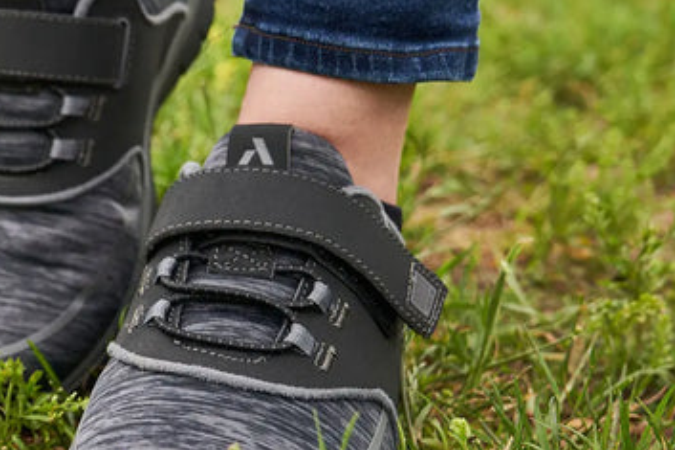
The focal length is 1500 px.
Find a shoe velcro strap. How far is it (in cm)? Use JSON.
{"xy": [304, 225], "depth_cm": 49.7}
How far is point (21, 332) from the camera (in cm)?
57.4
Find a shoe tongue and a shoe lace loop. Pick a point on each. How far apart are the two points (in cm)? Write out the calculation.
Shoe tongue: pixel (280, 152), depth ≈ 51.2 cm
Shoe lace loop: pixel (243, 297), depth ≈ 49.4 cm
Difference in the image plane ≈ 5.0 cm
Depth difference = 51.2 - 49.4 = 1.8 cm
Distance = sqrt(difference in the image plane^2 + depth difference^2) = sqrt(5.0^2 + 1.8^2) = 5.3 cm
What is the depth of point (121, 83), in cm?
62.7
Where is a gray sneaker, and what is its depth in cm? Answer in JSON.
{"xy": [56, 140], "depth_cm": 61.0}
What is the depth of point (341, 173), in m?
0.52
